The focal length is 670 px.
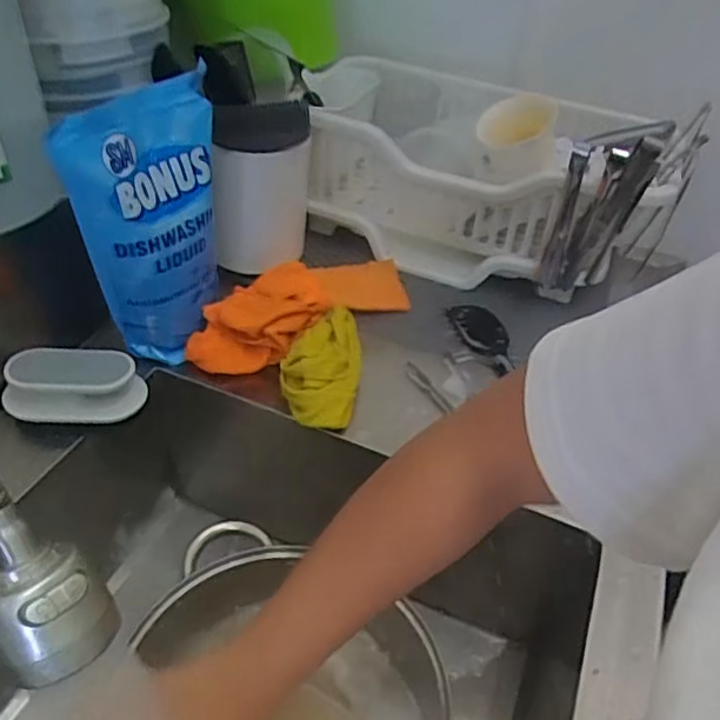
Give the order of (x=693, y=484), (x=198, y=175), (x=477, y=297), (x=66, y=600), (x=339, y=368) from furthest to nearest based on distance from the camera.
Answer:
(x=477, y=297)
(x=339, y=368)
(x=198, y=175)
(x=66, y=600)
(x=693, y=484)

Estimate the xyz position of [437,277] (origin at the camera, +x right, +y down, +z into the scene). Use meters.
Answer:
(0.091, -0.098, 0.793)

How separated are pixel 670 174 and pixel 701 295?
0.473 meters

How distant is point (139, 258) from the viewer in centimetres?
54.7

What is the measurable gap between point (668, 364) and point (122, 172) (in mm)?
406

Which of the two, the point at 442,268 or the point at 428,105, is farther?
the point at 428,105

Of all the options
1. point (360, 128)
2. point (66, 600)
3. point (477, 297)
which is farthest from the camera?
point (477, 297)

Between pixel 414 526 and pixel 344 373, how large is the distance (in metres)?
0.266

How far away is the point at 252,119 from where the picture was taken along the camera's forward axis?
59.9 cm

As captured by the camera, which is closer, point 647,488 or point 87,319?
point 647,488

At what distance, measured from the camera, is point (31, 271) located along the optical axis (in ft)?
1.949

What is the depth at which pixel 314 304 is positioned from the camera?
65.4 centimetres

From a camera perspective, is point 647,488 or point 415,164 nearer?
point 647,488

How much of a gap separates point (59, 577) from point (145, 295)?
0.331 meters

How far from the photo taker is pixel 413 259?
0.806 m

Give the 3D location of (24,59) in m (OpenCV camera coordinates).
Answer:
(-0.249, -0.223, 0.495)

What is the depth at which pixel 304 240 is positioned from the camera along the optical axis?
2.617 feet

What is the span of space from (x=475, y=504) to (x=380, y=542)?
0.057 metres

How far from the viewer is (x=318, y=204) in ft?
2.584

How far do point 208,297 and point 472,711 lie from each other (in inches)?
18.28

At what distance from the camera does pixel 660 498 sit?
0.275 meters

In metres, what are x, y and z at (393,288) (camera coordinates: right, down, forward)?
(0.038, -0.081, 0.756)

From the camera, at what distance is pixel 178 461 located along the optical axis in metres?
0.734
